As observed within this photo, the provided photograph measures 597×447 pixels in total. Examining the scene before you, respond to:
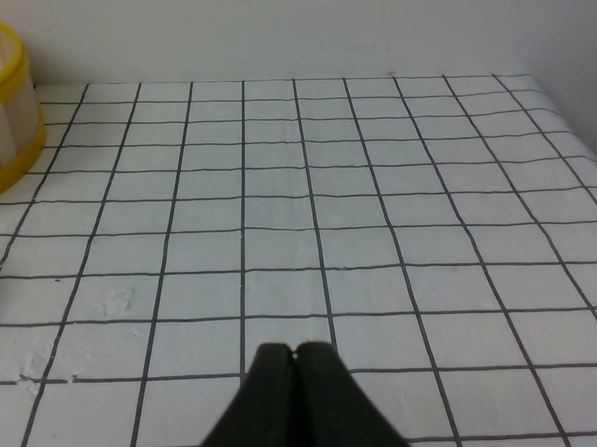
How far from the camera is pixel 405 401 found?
0.299 meters

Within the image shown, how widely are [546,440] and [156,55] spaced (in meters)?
0.451

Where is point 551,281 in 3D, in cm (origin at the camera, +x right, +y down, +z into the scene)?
(14.2, 3.3, 37.1)

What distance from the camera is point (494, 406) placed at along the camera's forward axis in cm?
29.8

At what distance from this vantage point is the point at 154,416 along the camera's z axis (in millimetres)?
288

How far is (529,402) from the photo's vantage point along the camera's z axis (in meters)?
0.301

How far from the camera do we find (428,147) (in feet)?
1.627

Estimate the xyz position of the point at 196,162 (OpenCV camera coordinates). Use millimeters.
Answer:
(-75, -45, 471)

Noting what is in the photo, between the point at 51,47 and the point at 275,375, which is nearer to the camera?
the point at 275,375

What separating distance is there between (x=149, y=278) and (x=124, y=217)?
0.211 feet

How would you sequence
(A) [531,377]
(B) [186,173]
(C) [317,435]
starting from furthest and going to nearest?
(B) [186,173] > (A) [531,377] > (C) [317,435]

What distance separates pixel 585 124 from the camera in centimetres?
65.5

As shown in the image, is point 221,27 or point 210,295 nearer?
point 210,295

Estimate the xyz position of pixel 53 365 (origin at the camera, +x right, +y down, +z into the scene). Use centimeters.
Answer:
(-11.9, 6.9, 31.1)

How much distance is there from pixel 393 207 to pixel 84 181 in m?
0.214

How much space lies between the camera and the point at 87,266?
37.2 centimetres

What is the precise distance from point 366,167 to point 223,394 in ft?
0.743

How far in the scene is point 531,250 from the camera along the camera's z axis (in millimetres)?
395

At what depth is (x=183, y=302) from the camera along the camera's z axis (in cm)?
35.0

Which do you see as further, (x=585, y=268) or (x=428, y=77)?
(x=428, y=77)

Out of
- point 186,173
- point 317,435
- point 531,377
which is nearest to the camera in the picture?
point 317,435

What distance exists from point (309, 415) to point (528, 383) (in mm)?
247

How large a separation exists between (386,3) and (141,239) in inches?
12.50
